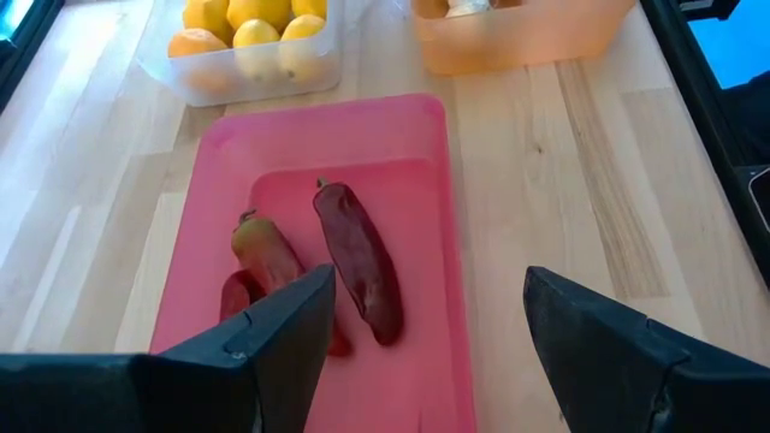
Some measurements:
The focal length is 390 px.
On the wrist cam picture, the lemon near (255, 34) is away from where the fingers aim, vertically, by 9.7 cm up.
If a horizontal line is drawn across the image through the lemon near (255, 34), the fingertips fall below it.
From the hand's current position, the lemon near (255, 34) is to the left.
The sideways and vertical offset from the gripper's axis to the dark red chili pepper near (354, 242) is 3.5 cm to the left and 5.4 cm down.
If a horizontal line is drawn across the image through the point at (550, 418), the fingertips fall above it.
